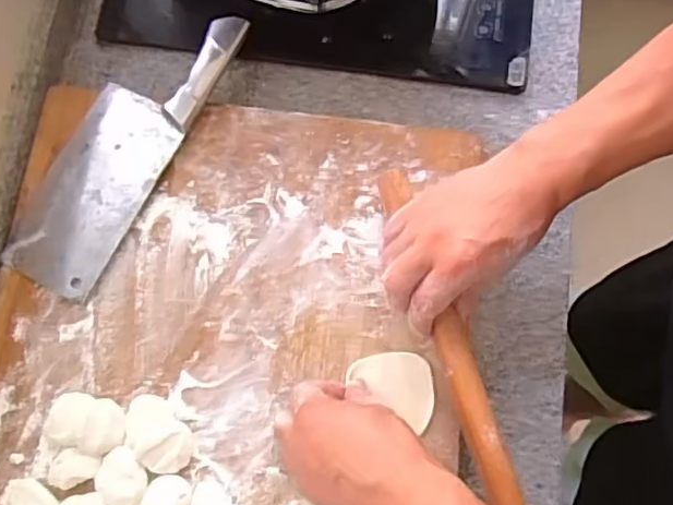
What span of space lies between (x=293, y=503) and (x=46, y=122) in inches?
15.35

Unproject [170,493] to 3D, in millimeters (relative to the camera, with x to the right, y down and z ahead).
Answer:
(-126, 184, 493)

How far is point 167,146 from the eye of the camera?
56.3 cm

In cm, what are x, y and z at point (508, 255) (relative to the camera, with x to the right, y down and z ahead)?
(12.0, 0.2, 45.6)

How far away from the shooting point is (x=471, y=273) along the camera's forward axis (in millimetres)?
449

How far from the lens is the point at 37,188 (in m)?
0.566

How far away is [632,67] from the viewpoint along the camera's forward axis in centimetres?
43.3

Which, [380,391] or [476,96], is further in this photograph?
[476,96]

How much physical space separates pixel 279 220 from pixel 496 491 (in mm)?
272

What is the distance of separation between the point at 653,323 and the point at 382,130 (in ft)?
0.998

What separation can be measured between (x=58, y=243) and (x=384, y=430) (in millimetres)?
317

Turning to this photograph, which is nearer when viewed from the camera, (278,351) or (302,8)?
(278,351)

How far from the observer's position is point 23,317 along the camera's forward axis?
1.746 ft

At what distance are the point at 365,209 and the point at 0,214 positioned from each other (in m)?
0.305

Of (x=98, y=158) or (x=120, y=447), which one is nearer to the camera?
(x=120, y=447)

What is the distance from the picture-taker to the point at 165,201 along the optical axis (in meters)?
0.560

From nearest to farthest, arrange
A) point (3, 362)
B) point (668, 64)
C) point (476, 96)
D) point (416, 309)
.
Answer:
point (668, 64) → point (416, 309) → point (3, 362) → point (476, 96)

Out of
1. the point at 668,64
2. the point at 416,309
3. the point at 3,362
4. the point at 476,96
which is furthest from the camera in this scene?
the point at 476,96

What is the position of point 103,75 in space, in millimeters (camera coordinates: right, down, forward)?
(-222, -168, 623)

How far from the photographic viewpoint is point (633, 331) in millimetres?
629

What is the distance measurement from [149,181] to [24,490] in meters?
0.262

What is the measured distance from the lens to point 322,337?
1.741 ft

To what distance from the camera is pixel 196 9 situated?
2.053 feet
